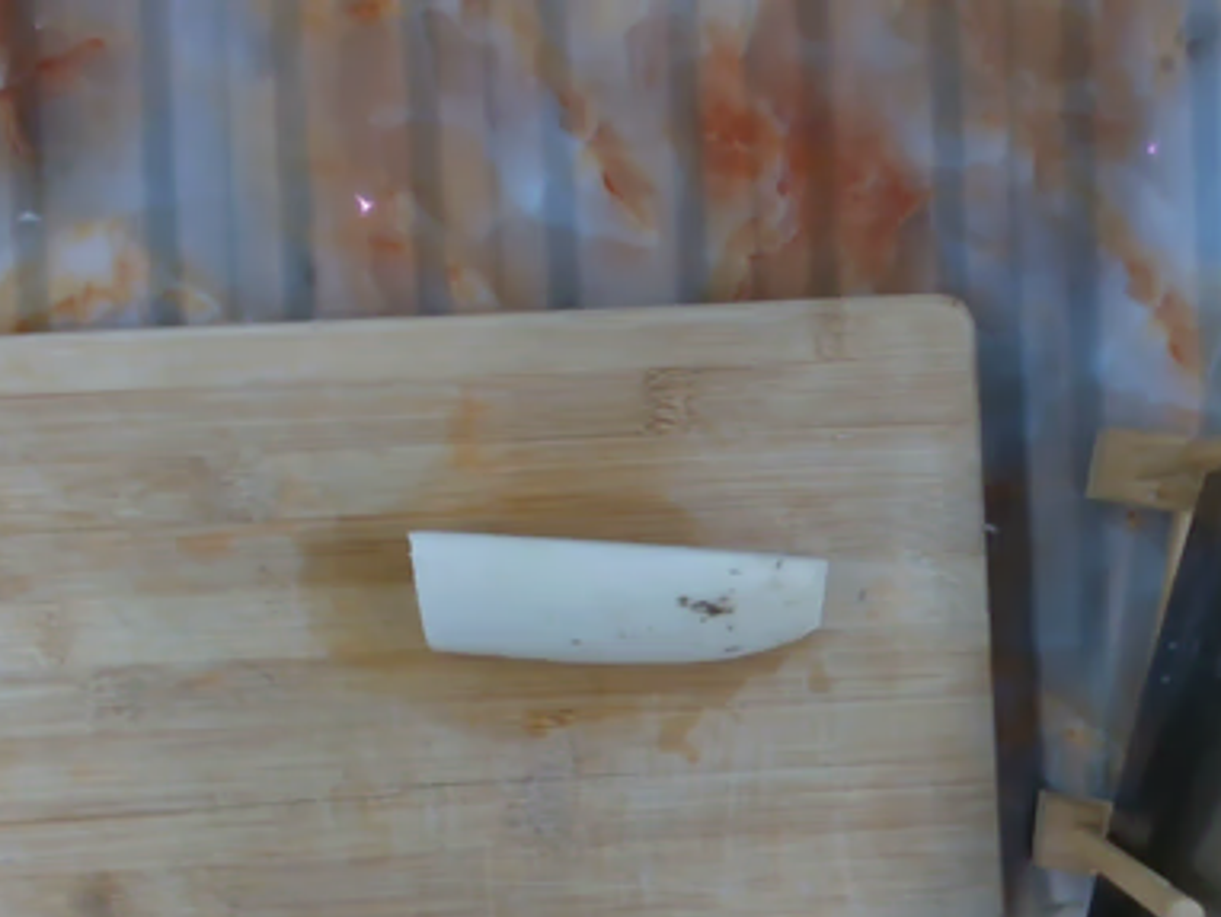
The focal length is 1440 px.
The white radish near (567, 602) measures 1.4 inches across.
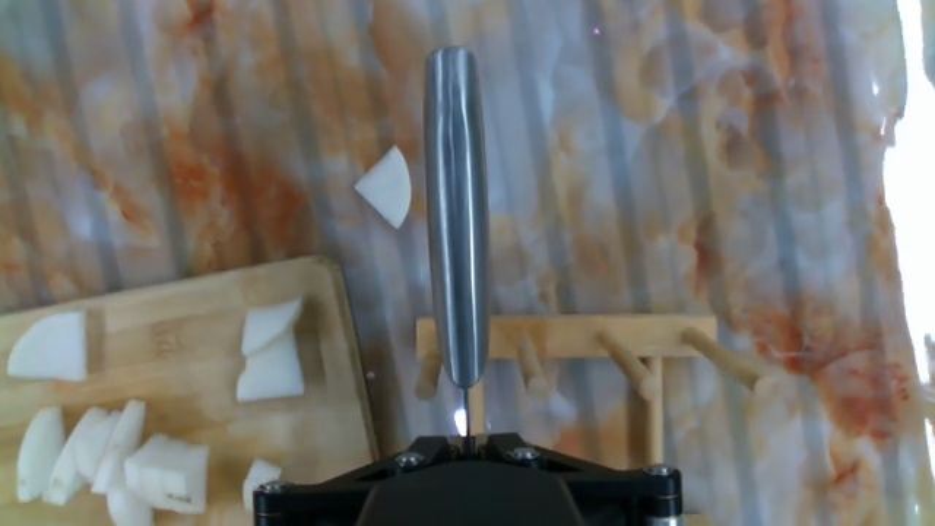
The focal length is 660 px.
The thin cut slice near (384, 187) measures 1.1 inches across.
